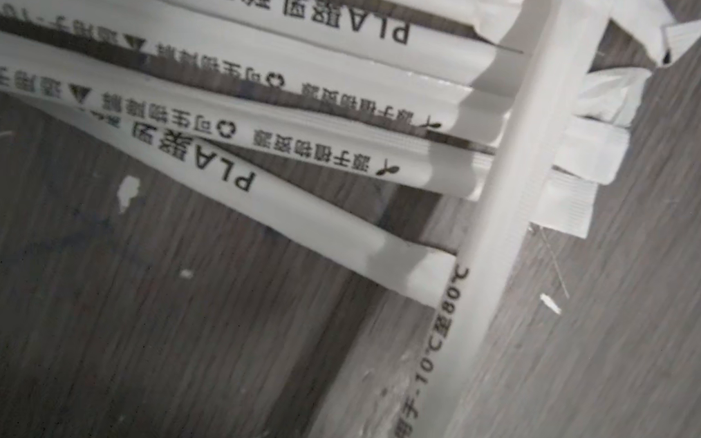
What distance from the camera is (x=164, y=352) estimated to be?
0.125 metres

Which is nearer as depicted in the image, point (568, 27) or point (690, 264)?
point (568, 27)

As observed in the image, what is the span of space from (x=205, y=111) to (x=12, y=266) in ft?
0.193

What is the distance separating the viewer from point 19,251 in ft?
0.391

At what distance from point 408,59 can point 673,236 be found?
8.9cm

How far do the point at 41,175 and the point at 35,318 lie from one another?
0.033m

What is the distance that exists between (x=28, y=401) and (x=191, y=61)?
0.090 metres

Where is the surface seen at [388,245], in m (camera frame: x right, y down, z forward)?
(0.011, 0.006, 0.118)

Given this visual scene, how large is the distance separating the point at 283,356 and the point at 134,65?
7.5cm

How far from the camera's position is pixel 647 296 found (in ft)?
0.413

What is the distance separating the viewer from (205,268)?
0.121m

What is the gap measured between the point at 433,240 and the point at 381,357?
0.034 metres

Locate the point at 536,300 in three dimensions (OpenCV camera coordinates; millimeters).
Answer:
(53, 21, 125)

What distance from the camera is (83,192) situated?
117mm

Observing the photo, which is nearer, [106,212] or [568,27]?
[568,27]

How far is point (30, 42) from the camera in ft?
0.347

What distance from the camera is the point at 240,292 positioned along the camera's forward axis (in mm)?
123

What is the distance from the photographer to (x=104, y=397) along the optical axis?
0.127m

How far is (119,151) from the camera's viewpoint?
115mm

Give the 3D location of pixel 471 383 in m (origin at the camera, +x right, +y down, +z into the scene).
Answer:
(0.036, 0.044, 0.130)
